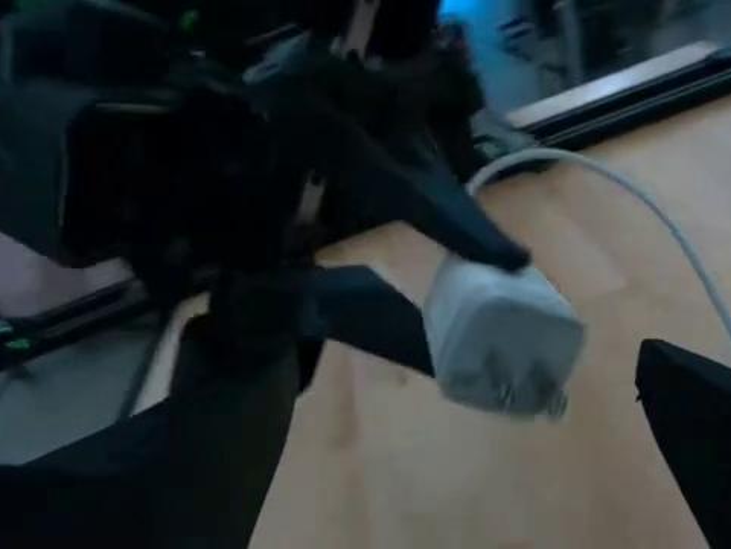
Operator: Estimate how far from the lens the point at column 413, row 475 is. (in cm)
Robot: Around 28.6 cm.
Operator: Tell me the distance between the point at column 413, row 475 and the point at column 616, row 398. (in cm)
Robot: That's roughly 12.6 cm.
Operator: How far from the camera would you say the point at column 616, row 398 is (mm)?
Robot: Approximately 271 mm.
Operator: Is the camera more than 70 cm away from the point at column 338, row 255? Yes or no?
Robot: no
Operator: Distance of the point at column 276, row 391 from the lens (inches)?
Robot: It's about 3.7 in away.
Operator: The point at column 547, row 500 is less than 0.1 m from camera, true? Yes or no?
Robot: no
